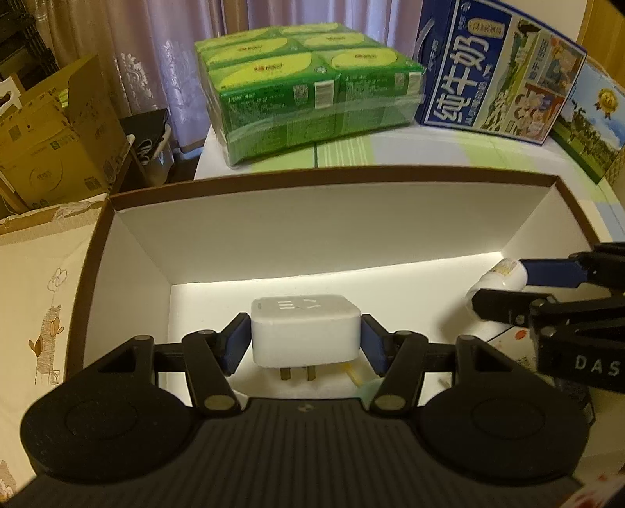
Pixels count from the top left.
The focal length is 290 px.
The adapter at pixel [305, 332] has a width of 0.05 m.
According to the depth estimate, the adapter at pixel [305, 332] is 0.13 m from the camera.
